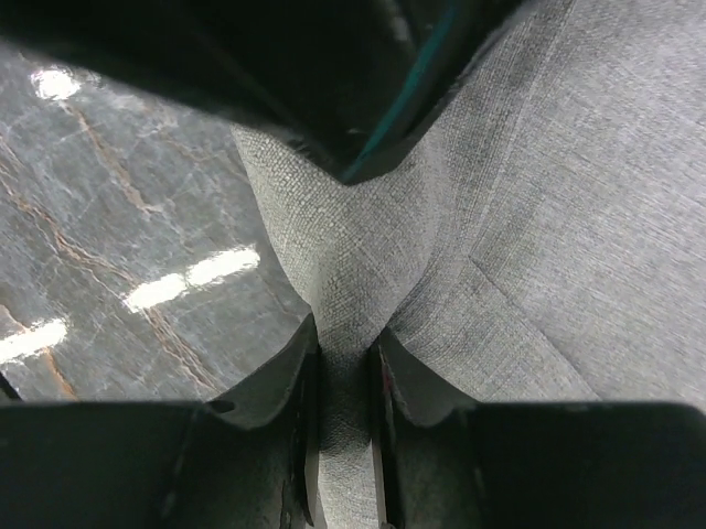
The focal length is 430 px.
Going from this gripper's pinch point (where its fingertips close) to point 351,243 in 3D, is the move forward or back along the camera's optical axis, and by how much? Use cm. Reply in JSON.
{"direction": "back", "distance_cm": 4.4}

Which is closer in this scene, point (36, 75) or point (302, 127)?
point (302, 127)

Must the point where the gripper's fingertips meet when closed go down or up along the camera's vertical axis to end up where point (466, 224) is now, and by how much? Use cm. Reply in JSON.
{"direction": "up", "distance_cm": 3.5}

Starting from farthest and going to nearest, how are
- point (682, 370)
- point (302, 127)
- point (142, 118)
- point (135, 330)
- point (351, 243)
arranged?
point (682, 370), point (135, 330), point (142, 118), point (351, 243), point (302, 127)

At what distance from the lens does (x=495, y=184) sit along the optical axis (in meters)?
0.141

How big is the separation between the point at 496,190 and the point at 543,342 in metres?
0.063

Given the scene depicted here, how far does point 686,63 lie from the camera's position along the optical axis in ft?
0.435

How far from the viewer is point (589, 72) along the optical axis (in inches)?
5.20

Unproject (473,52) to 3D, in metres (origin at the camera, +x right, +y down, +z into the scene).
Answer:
(0.017, -0.029, 0.058)

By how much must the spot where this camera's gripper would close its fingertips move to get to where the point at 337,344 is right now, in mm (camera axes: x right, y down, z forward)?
(-2, -1, -38)

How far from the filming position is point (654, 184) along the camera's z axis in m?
0.146

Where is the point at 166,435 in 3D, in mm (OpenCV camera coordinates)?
(-16, 14, 36)

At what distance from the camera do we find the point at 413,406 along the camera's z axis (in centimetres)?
7.4

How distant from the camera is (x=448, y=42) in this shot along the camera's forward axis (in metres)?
0.057

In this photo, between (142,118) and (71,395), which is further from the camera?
(71,395)

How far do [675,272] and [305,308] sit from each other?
137 millimetres

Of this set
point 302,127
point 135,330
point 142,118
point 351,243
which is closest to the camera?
point 302,127

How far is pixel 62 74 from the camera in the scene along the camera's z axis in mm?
122

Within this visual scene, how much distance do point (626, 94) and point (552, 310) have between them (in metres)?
0.076

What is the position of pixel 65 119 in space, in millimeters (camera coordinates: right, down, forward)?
(-84, -43, 125)

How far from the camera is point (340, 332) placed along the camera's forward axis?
11.0 cm

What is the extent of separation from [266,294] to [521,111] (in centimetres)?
10.2

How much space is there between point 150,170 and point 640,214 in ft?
0.539

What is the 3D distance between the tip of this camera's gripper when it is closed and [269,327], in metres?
0.028

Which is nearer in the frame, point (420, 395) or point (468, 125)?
point (420, 395)

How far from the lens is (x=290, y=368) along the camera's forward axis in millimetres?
97

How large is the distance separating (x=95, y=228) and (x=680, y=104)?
7.55 inches
